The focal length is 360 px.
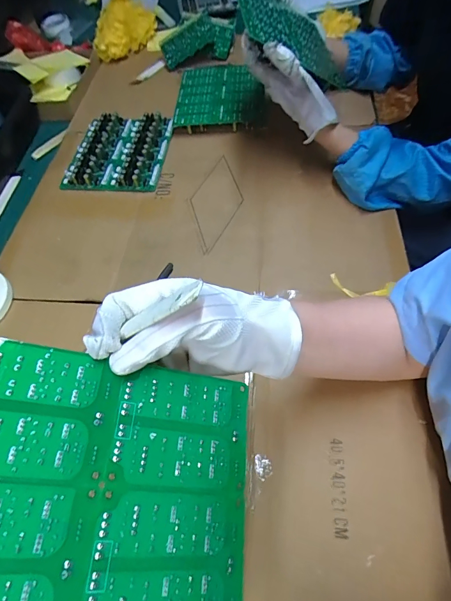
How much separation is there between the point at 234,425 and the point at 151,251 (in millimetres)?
367

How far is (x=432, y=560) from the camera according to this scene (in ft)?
1.05

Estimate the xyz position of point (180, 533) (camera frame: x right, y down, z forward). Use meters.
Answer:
(-0.025, 0.131, 0.202)

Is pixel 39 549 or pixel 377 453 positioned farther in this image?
pixel 377 453

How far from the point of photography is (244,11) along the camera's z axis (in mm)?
498

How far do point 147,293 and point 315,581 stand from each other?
29.4 centimetres

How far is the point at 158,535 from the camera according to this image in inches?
7.75

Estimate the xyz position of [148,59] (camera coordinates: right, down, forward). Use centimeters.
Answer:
(-18.6, -58.5, 86.6)

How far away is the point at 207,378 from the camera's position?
0.811 feet

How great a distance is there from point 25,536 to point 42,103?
2.704ft

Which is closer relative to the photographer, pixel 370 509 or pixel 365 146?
pixel 370 509

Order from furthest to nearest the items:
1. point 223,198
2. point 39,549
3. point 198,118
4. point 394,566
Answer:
point 198,118, point 223,198, point 394,566, point 39,549

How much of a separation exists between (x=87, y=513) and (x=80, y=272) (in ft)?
1.35

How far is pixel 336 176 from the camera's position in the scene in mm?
562

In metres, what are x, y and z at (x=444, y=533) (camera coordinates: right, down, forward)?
(0.203, 0.216, 0.332)

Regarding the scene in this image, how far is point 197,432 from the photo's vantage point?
22.9 cm

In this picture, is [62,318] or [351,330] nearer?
[351,330]

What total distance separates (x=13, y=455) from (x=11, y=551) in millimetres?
42

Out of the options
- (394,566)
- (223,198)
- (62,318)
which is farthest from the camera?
(223,198)

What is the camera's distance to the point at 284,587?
12.48 inches

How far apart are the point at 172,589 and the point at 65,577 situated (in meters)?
0.06

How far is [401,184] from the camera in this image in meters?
0.53

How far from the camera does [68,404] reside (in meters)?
0.20
